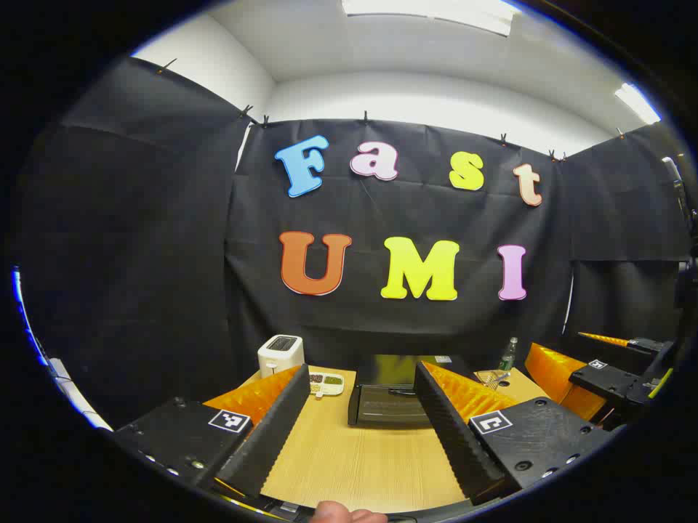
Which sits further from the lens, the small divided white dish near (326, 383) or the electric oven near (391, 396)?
The small divided white dish is more distant.
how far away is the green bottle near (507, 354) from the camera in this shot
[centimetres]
Somewhere near 63.9 centimetres.
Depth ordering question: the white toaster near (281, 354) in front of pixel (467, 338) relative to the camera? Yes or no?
Yes
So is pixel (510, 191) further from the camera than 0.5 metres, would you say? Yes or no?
Yes
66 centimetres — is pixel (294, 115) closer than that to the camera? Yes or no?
No
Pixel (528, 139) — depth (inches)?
Roughly 36.4 inches from the viewpoint.
